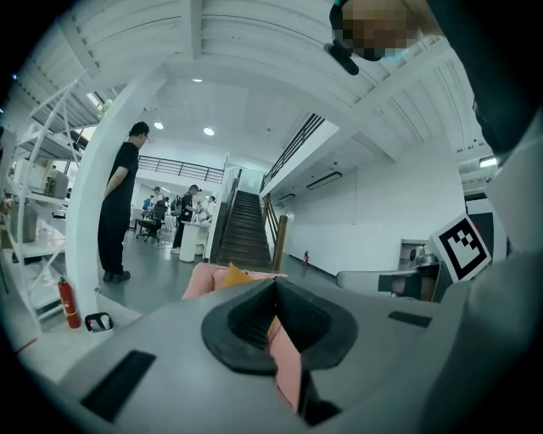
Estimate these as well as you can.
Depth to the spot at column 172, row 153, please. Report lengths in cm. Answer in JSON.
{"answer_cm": 506}
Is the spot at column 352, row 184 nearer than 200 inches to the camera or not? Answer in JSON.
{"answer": true}
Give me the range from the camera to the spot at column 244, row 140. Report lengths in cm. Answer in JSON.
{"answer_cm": 549}
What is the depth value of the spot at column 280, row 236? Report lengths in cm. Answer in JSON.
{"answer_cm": 288}
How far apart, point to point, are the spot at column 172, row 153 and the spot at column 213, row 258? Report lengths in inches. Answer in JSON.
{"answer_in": 239}
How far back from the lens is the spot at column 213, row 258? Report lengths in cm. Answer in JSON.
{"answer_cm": 240}
